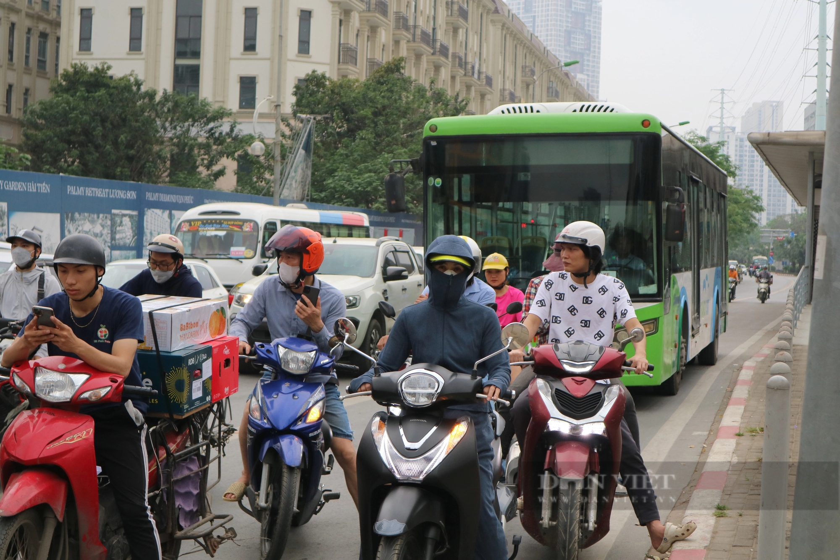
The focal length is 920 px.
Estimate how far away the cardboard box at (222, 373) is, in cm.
506.6
